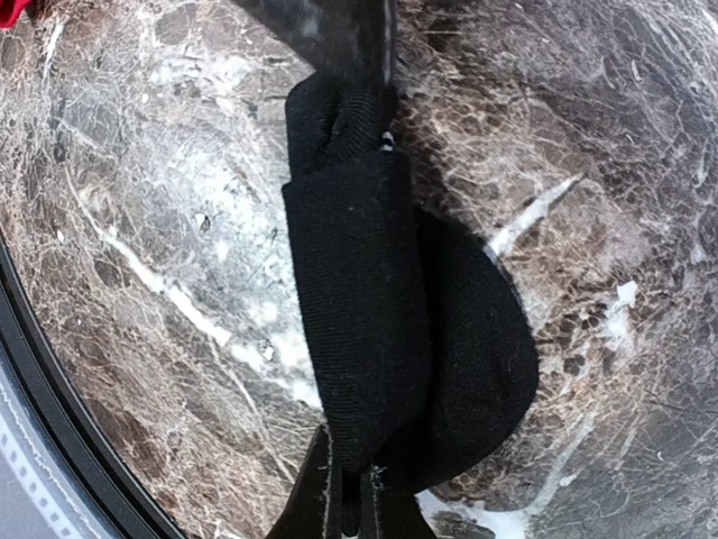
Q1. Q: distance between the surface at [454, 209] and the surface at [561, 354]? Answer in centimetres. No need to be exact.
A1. Straight line: 4 cm.

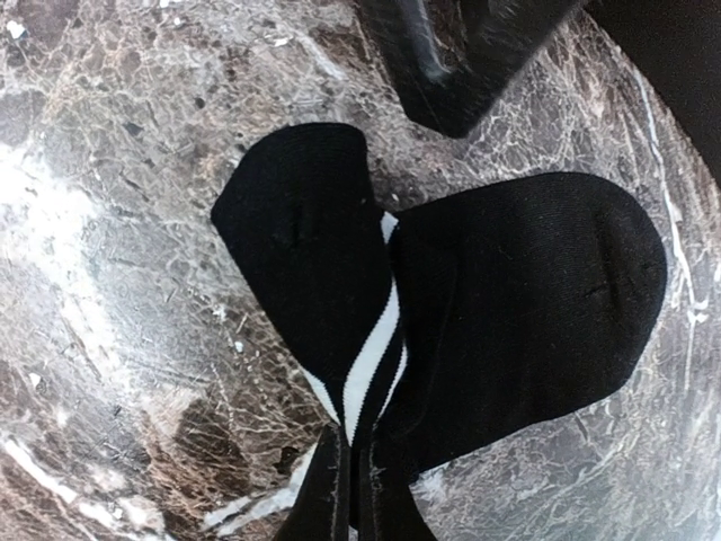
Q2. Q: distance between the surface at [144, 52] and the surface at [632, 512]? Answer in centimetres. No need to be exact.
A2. Straight line: 29 cm.

